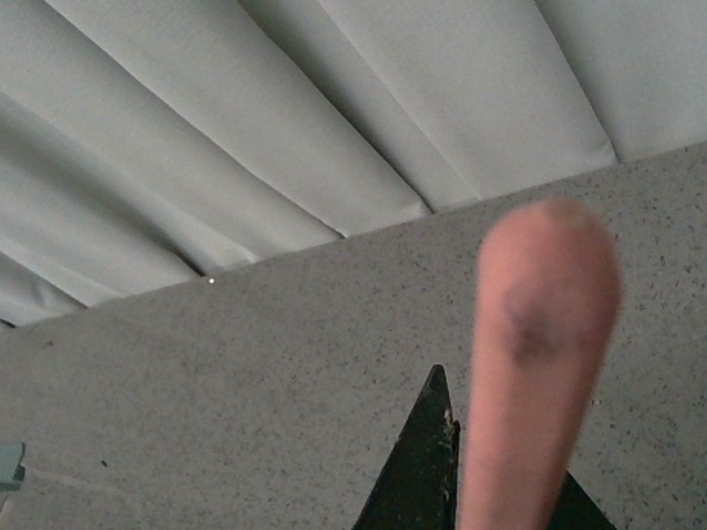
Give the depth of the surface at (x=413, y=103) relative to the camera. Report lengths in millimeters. Roughly 348 millimeters.
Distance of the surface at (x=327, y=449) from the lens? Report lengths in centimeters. Roughly 40.9 centimeters.
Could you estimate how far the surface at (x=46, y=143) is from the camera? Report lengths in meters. Roughly 0.498 meters.
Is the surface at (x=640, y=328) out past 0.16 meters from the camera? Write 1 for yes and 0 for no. 1
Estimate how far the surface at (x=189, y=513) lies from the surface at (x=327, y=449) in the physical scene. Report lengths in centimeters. Roughly 12.8 centimeters.
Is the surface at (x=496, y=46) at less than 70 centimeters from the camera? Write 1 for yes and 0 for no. 1
